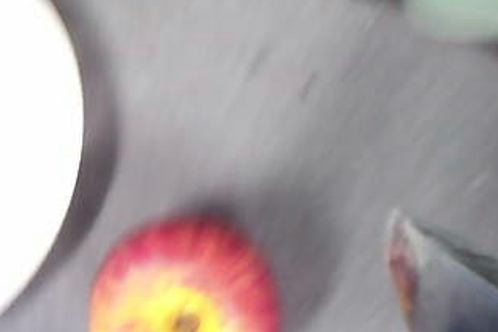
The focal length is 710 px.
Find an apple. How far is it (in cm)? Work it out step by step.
Position in the image: (185, 323)
Edge pixels: (90, 317), (279, 317)
Size in the image = 279 - 90 = 189 px
Actual size ~ 6.5 cm
Distance = focal length * actual size / size in the image = 710 * 6.5 / 189 = 24.4 cm
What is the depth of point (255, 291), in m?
0.243
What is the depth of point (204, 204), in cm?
31.4
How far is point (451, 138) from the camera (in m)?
0.309
